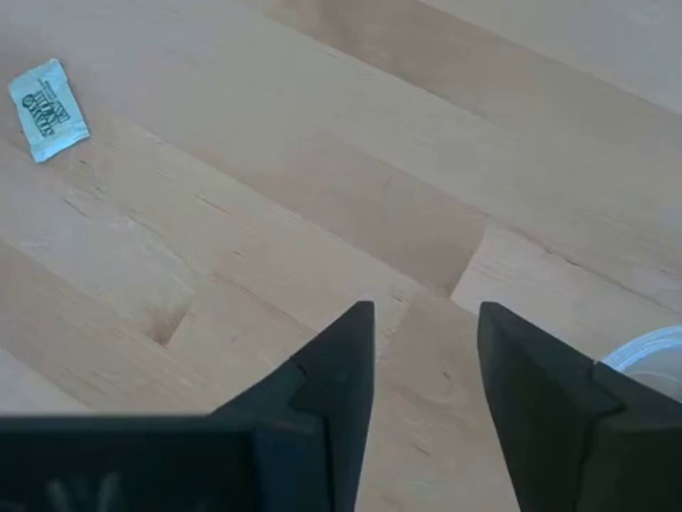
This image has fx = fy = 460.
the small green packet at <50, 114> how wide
3.4 cm
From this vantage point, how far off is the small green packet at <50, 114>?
27.3 cm
